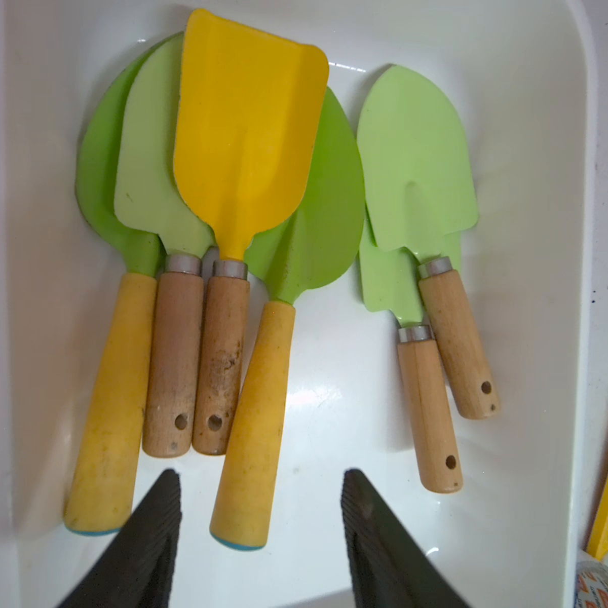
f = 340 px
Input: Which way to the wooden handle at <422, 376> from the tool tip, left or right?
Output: right
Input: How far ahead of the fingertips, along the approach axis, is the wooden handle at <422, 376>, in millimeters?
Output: 93
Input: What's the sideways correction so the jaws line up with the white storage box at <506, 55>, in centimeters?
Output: right: 13.0
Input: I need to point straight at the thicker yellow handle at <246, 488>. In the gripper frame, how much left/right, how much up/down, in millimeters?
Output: left: 6, down: 44
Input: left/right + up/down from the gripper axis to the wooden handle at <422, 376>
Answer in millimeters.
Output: right: 93, down: 37
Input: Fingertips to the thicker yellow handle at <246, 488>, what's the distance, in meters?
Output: 0.054
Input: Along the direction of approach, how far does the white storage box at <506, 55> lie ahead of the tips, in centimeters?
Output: 15.1
